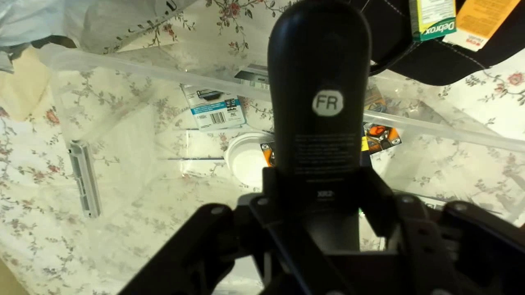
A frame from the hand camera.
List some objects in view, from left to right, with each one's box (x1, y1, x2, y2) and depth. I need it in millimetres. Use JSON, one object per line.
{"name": "clear plastic bin", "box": [43, 43, 525, 279], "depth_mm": 727}
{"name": "gray plastic bag", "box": [79, 0, 196, 54], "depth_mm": 341}
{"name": "white round container", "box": [224, 132, 274, 187], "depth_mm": 627}
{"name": "orange black package", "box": [260, 142, 275, 167], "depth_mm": 595}
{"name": "black fabric bag", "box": [351, 0, 525, 86], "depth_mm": 434}
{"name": "orange black package", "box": [363, 85, 402, 154], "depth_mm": 576}
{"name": "green yellow box", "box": [409, 0, 456, 41], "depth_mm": 377}
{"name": "orange box", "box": [443, 0, 520, 51], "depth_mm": 373}

